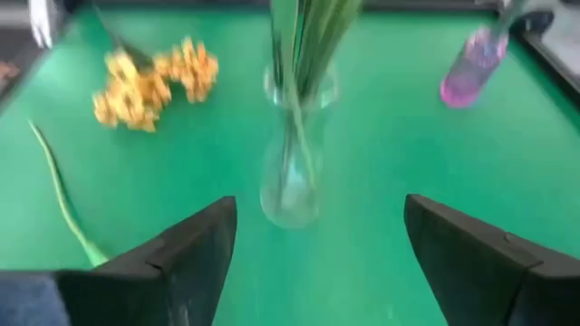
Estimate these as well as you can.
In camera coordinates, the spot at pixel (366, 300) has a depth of 24 centimetres.
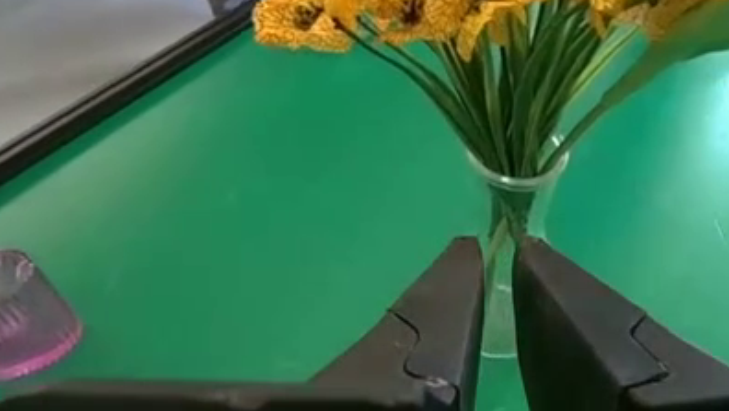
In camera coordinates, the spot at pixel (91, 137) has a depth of 52 centimetres.
